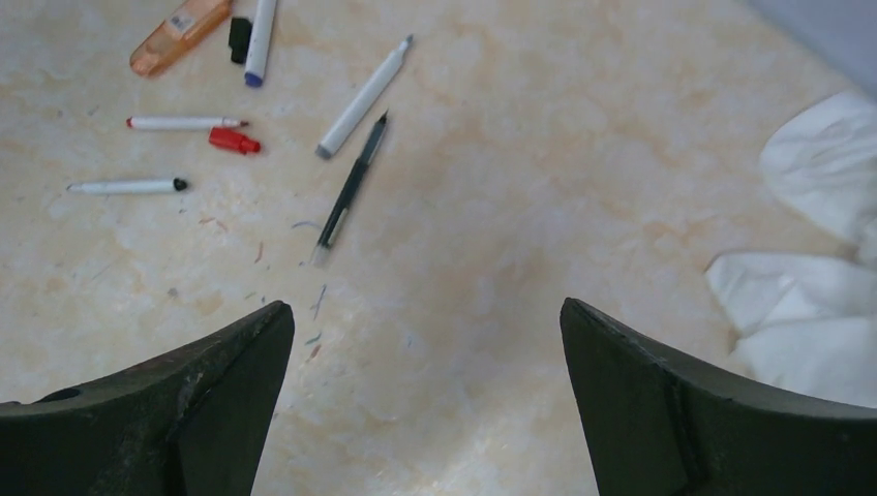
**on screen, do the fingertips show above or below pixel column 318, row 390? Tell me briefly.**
The fingertips appear above pixel column 318, row 390 in the 2D image.

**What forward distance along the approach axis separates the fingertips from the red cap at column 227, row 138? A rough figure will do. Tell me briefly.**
The red cap at column 227, row 138 is 7in ahead.

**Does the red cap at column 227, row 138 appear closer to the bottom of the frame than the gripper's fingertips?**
No.

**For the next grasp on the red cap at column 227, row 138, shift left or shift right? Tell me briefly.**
Left, I think.

